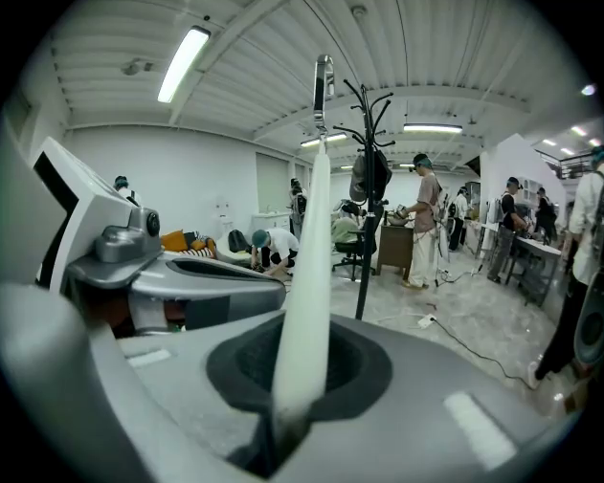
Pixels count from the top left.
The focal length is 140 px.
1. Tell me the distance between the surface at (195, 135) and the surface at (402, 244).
4.35 m.
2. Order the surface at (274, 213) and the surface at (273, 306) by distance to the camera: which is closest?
The surface at (273, 306).
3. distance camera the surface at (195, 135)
2.27 m.
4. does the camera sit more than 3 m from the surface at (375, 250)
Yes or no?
No.
